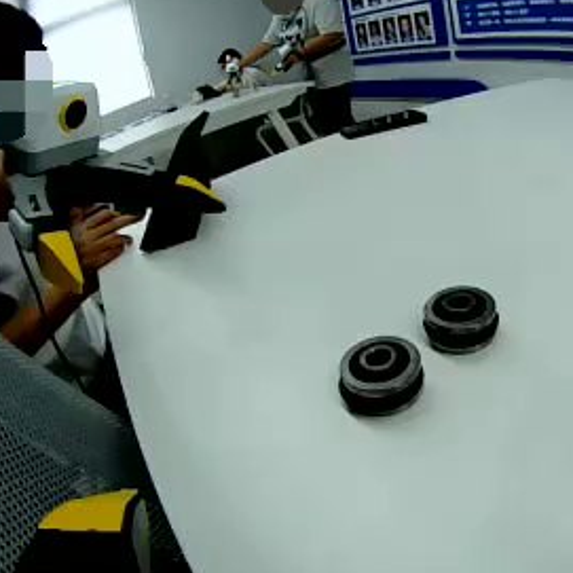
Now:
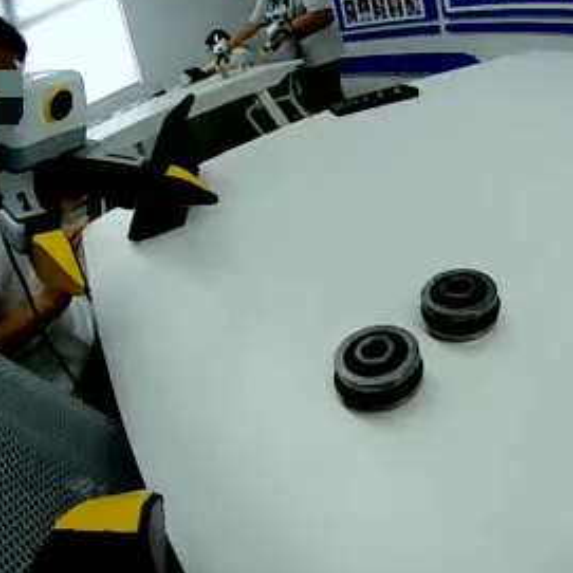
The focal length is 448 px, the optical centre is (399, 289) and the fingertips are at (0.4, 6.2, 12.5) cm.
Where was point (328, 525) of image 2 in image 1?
[329, 522]
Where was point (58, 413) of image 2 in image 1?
[68, 408]
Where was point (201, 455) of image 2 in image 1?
[203, 458]
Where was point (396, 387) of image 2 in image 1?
[397, 394]
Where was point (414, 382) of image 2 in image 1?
[415, 389]
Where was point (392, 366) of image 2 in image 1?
[394, 374]
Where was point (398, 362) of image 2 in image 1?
[400, 370]
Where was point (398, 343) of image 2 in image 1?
[400, 353]
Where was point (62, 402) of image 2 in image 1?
[73, 398]
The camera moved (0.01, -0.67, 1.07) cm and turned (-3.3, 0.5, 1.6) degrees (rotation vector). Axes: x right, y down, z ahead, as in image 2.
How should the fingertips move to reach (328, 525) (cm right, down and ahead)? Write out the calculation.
In image 1: (329, 522)
Lens distortion: noticeable, but triangulation still works here
With the camera's turn undone = (329, 522) rotated by (3.3, -0.5, -1.6) degrees = (333, 492)
Disparity in y = 492 − 525 = -33 px
Pixels from centre = 492 − 289 = 203 px
Depth = (focal length × move down − pixels from centre × move ahead) ÷ disparity = (448 × (-0.67) − 203 × 1.07) ÷ (-33) = (-300.16 − 217.21) ÷ (-33) = -517.37 ÷ (-33) = 15.7 cm
Right of the camera ≈ -2.8 cm
Down from the camera ≈ 9.3 cm
Offset = (right, down, depth) − fingertips = (-2.8, 9.3, 15.7) − (0.4, 6.2, 12.5) = (-3.2, 3.1, 3.2) cm
Between the fingers? no
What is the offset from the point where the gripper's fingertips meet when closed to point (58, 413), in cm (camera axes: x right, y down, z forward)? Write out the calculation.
In image 1: (68, 408)
Lens distortion: noticeable, but triangulation still works here
With the camera's turn undone = (68, 408) rotated by (3.3, -0.5, -1.6) degrees = (70, 391)
Disparity in y = 391 − 413 = -22 px
Pixels from centre = 391 − 289 = 102 px
Depth = (focal length × move down − pixels from centre × move ahead) ÷ disparity = (448 × (-0.67) − 102 × 1.07) ÷ (-22) = (-300.16 − 109.14) ÷ (-22) = -409.3 ÷ (-22) = 18.6 cm
Right of the camera ≈ -18.7 cm
Down from the camera ≈ 6.8 cm
Offset = (right, down, depth) − fingertips = (-18.7, 6.8, 18.6) − (0.4, 6.2, 12.5) = (-19.1, 0.6, 6.1) cm
Between the fingers? no
